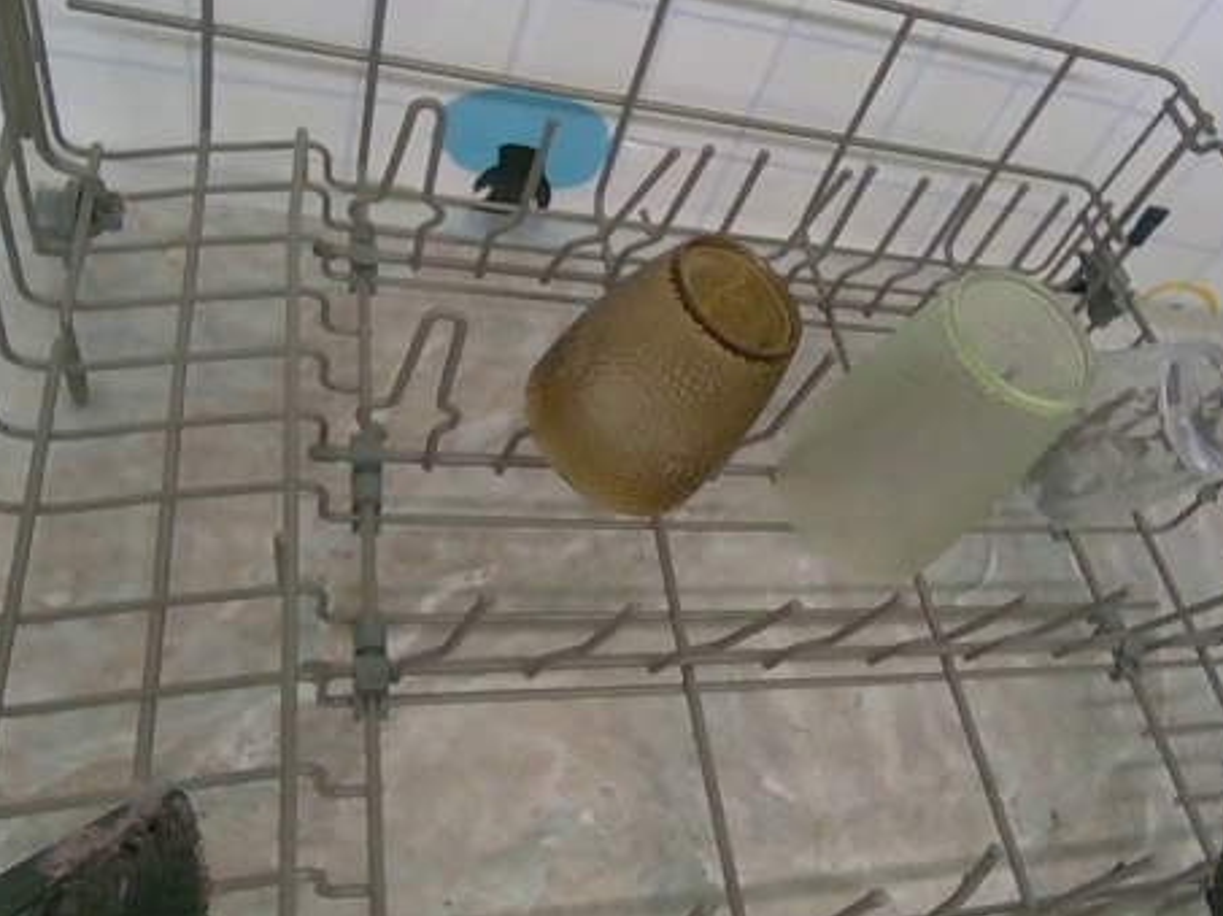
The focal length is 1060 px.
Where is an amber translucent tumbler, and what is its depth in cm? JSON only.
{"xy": [651, 390], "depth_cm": 33.2}
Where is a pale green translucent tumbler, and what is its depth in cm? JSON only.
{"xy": [932, 430], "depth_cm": 35.8}
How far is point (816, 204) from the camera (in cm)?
52.3
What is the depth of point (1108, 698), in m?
0.478
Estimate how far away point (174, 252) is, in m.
0.453
